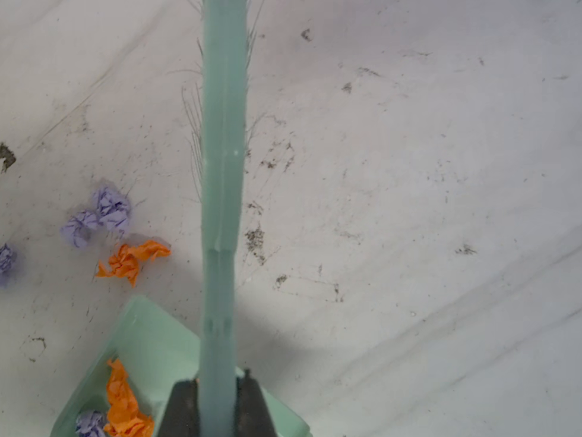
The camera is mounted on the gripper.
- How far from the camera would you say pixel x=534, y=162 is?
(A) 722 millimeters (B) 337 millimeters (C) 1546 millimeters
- (B)
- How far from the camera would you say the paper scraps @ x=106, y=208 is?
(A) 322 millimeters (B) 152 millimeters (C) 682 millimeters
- (A)
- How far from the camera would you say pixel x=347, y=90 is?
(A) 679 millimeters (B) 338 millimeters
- (B)
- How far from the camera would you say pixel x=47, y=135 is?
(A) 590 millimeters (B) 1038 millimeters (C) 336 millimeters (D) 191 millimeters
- (C)
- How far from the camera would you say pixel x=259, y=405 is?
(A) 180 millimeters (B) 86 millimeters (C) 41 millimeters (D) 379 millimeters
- (B)
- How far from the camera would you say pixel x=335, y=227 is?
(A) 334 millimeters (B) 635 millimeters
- (A)
